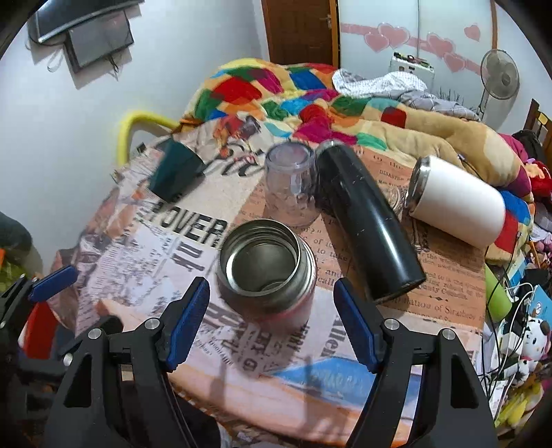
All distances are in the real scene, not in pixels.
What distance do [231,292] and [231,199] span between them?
225mm

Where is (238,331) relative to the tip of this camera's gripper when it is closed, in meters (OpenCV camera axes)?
(-0.033, 0.072, 0.074)

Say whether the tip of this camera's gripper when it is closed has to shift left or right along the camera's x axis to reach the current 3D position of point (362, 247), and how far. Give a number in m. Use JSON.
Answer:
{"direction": "right", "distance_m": 0.086}

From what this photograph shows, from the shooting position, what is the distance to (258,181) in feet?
1.05

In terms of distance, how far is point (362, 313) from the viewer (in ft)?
0.27

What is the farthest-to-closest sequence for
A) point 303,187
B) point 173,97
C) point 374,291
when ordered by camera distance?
point 173,97 → point 303,187 → point 374,291

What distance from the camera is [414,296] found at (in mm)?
188

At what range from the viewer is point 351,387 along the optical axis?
0.497 feet

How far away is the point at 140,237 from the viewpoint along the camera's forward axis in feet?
0.99

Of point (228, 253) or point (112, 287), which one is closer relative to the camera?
point (228, 253)

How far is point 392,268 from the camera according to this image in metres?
0.16

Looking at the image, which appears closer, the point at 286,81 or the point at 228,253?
the point at 228,253

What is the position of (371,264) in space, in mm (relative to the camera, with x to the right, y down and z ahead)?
(91, 32, 173)

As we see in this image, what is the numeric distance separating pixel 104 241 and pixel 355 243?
20.35 inches

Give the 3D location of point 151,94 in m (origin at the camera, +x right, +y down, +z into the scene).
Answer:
(-0.798, -0.904, 1.077)

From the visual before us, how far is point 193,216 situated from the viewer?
306 mm

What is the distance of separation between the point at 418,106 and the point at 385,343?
756 millimetres

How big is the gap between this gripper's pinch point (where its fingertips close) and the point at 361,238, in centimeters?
10.6

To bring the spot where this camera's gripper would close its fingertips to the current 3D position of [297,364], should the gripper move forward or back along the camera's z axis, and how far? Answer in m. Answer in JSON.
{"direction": "forward", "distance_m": 0.046}

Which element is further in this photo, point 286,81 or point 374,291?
point 286,81

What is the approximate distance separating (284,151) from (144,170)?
1.623ft

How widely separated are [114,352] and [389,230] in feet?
0.70

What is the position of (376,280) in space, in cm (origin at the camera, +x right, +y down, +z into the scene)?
(9.3, 4.5, 16.4)

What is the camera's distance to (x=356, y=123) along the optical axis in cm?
54.5

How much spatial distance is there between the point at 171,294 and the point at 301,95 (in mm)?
811

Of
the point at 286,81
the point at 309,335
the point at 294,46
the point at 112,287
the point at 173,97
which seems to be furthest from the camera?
the point at 294,46

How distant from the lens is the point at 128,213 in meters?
0.45
